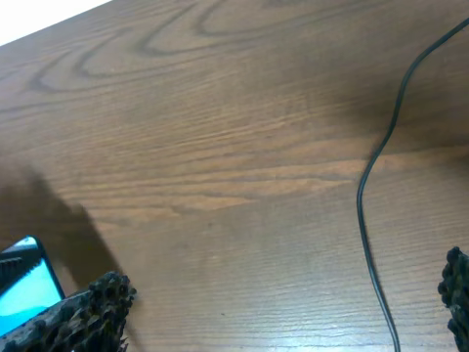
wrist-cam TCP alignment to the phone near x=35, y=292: 249 millimetres left, then 178 millimetres down.
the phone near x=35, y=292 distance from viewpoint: 328 millimetres.
